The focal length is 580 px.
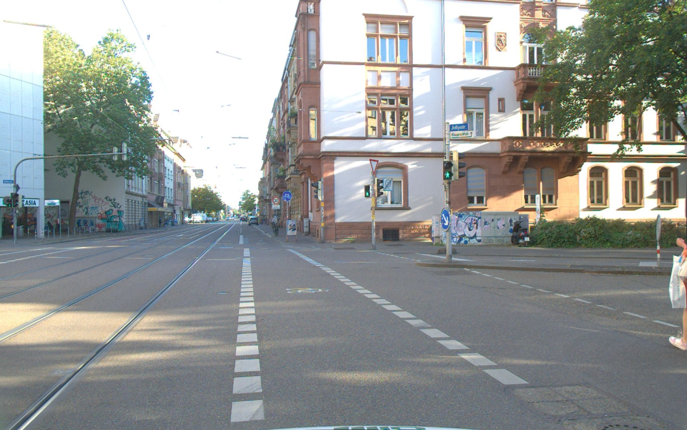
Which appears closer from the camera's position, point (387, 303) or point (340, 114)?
point (387, 303)

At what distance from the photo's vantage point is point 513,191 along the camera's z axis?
3428cm

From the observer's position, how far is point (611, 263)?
18490 mm

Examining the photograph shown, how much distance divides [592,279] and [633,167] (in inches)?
1023

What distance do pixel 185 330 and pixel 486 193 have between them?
93.3 feet

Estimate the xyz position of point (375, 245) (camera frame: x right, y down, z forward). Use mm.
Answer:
(1248, 1564, 27497)

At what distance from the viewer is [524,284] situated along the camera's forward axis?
41.8ft

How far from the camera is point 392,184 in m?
28.4

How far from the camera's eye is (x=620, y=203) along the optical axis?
35.7 metres

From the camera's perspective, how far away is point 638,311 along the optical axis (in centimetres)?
934

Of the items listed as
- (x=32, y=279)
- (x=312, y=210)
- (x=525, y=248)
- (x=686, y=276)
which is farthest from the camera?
(x=312, y=210)

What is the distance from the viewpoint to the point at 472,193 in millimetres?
34031

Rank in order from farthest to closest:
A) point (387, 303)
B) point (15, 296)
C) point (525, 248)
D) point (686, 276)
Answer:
point (525, 248) → point (15, 296) → point (387, 303) → point (686, 276)

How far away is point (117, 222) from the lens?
6338 centimetres

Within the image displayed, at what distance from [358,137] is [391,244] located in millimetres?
6259

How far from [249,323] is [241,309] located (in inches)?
50.2

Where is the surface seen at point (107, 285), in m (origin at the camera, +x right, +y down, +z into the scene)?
(-5.67, 1.65, 13.55)

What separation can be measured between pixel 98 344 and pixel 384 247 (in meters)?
21.8

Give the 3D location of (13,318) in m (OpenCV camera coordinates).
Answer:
(-5.21, 1.58, 8.96)

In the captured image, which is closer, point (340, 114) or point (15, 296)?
point (15, 296)

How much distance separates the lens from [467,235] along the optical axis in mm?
29198

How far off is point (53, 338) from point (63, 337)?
4.5 inches

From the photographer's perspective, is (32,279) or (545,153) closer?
(32,279)
